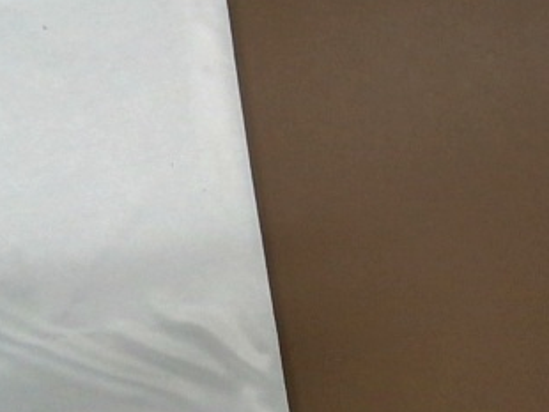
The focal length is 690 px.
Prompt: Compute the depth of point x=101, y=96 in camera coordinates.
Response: Roughly 56.4 cm from the viewpoint.

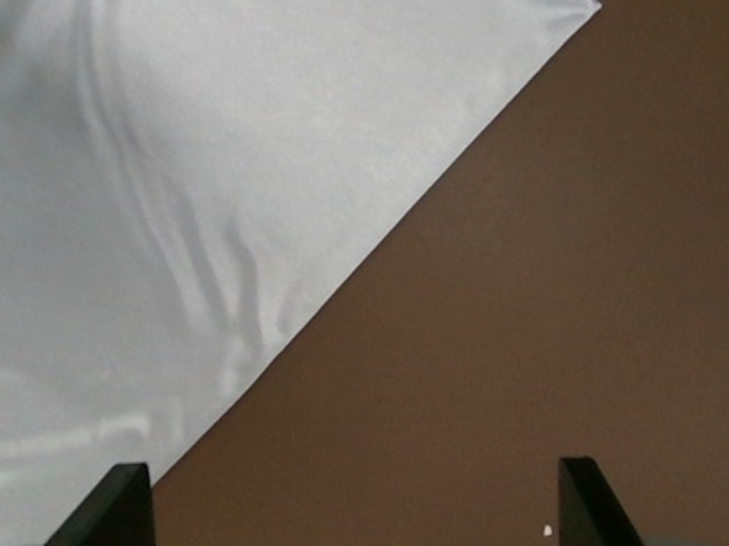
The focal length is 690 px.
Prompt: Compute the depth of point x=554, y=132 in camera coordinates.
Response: Roughly 55.4 cm from the viewpoint.

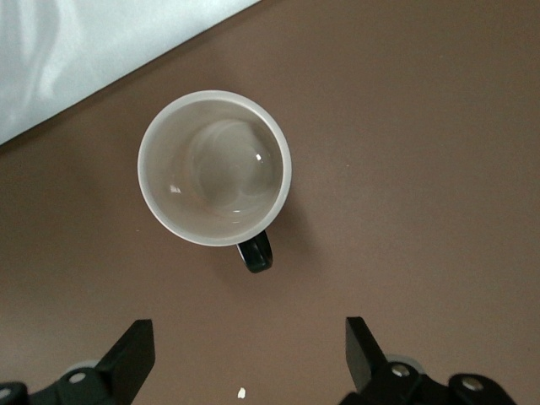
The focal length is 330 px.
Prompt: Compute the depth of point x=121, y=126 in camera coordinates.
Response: Roughly 28.4 cm from the viewpoint.

